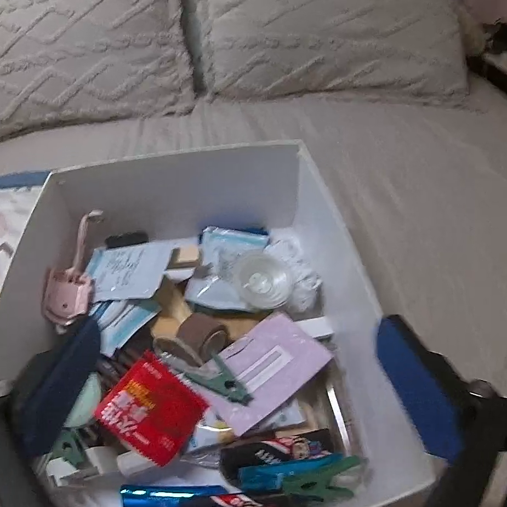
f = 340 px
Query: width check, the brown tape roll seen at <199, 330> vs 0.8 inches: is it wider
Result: Yes
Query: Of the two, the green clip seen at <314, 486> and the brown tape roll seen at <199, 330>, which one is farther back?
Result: brown tape roll
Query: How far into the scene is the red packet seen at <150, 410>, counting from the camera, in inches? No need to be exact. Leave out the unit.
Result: 8
